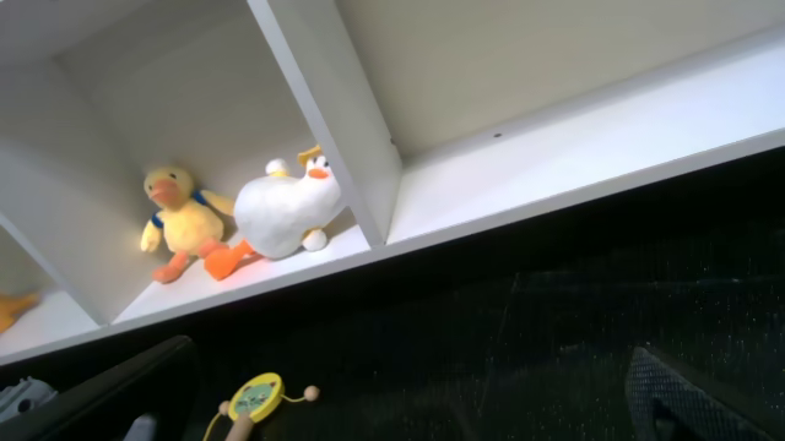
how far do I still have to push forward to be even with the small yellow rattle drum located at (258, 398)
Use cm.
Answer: 15.7
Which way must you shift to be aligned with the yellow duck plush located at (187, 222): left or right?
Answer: left
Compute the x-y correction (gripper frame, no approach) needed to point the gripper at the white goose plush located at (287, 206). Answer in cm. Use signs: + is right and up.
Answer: [-9.3, -7.3]
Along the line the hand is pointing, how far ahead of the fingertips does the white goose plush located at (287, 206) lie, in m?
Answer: 0.239
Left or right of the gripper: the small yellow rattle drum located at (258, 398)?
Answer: left
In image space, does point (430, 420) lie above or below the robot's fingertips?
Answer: Below
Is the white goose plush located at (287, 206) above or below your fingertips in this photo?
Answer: Above
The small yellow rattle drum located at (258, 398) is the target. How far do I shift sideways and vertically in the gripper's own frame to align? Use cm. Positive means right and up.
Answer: [-11.6, -21.5]
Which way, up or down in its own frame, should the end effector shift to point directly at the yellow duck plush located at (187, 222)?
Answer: down
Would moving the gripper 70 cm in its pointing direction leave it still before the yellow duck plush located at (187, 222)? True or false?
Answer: False
